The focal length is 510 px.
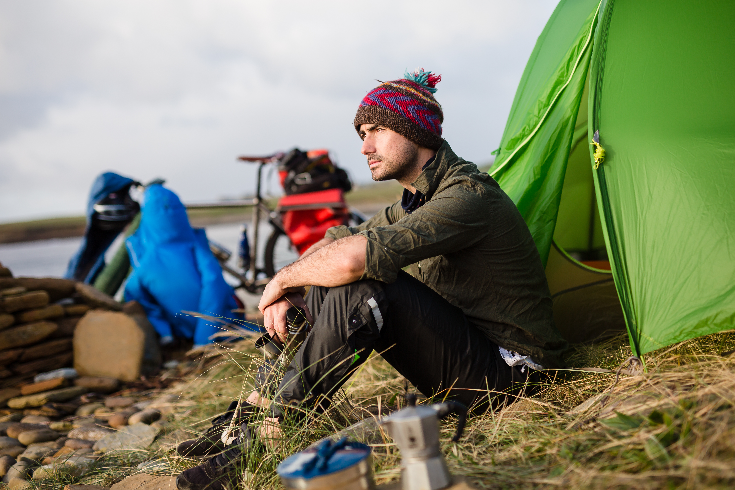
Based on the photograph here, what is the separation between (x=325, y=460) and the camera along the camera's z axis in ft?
3.68

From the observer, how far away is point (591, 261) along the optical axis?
3.19 m

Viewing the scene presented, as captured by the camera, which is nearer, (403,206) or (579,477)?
(579,477)

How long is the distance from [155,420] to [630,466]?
8.02ft

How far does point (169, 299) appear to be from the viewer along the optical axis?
400 centimetres

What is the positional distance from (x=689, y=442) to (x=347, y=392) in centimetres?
162

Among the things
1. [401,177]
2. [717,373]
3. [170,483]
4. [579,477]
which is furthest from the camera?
[401,177]

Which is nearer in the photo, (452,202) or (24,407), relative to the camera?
(452,202)

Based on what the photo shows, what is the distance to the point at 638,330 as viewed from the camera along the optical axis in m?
1.75

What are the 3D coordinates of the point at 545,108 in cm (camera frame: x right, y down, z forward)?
(80, -61, 229)

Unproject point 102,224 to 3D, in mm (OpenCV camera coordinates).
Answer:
(-2383, -182, 4578)

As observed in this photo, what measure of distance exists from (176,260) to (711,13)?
3683 mm

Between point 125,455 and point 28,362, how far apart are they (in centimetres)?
181

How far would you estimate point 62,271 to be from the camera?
754cm

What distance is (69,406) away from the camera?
3.14 metres

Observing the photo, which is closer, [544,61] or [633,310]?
[633,310]

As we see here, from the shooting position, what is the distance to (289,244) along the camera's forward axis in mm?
5211

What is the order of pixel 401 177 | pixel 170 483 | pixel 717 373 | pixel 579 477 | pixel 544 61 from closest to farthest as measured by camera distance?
pixel 579 477 < pixel 717 373 < pixel 170 483 < pixel 401 177 < pixel 544 61

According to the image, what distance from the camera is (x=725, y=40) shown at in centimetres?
190

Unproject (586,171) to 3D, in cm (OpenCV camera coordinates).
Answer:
(145, -49, 338)

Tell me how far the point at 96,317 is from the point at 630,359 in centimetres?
347

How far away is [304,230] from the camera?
4.96 metres

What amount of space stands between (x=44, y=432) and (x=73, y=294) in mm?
1522
